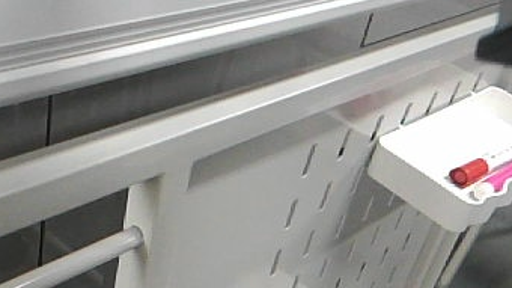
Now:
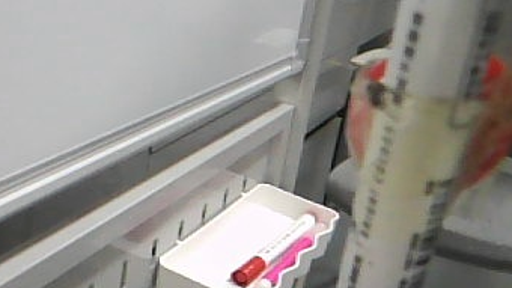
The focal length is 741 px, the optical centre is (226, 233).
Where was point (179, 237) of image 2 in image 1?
[403, 121]
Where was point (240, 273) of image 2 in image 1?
[460, 172]
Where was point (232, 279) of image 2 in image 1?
[450, 177]
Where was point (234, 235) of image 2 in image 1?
[457, 133]
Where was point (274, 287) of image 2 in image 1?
[498, 192]
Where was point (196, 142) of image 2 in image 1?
[446, 19]
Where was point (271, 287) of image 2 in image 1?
[494, 192]
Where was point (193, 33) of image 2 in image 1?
out of view
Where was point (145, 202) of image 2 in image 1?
[386, 69]
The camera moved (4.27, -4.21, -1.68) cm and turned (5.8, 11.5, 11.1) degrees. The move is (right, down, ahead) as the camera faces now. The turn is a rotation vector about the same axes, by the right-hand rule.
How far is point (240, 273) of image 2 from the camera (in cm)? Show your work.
Same point in image 1: (460, 172)
Lens distortion: small
Without the rotation = (460, 172) rotated by (-5.8, -11.5, -11.1) degrees = (296, 220)
Shift in x = 296 - 240 = 56 px
Pixels from centre = 296 - 226 = 70 px
Depth = (focal length · move right - pixels from centre · move ahead) / shift = (741 · 4.27 - 70 · (-1.68)) / 56 = (3164.07 - (-117.6)) / 56 = 3281.67 / 56 = 58.6 cm
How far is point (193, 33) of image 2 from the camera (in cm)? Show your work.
Same point in image 1: out of view, so can't triangulate
Depth ≈ 49.8 cm
